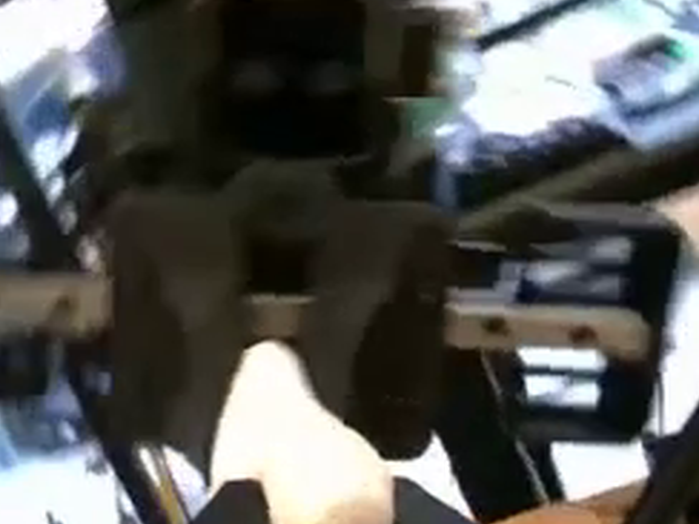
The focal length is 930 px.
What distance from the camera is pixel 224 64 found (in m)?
0.233

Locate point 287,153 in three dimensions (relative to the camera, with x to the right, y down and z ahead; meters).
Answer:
(-0.016, -0.027, 0.237)

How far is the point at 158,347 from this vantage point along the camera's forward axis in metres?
0.200

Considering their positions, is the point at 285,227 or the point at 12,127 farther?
the point at 12,127

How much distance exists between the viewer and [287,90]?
23.2cm

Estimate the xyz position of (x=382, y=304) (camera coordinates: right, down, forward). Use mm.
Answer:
(6, 9, 199)

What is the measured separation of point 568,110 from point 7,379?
2.968ft

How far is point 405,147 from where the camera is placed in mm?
237

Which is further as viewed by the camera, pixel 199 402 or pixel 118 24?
pixel 118 24

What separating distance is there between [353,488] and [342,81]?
15.3 cm

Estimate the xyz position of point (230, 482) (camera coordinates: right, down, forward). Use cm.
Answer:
(-1.3, 2.5, 10.1)

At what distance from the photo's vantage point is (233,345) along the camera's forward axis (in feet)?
0.615

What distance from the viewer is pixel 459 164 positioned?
0.984 meters

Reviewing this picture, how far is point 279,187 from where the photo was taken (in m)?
0.228

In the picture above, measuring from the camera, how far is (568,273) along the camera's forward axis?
233 mm

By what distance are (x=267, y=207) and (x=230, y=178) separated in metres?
0.016

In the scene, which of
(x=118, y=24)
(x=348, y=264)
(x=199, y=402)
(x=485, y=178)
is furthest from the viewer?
(x=485, y=178)

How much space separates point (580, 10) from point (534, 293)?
1.001m

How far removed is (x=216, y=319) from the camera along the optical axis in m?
0.192

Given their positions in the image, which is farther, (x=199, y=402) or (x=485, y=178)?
(x=485, y=178)

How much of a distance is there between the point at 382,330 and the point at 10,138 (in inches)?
34.02

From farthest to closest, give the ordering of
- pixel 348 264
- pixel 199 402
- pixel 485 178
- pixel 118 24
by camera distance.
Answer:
1. pixel 485 178
2. pixel 118 24
3. pixel 348 264
4. pixel 199 402

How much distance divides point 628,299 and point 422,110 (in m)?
0.066
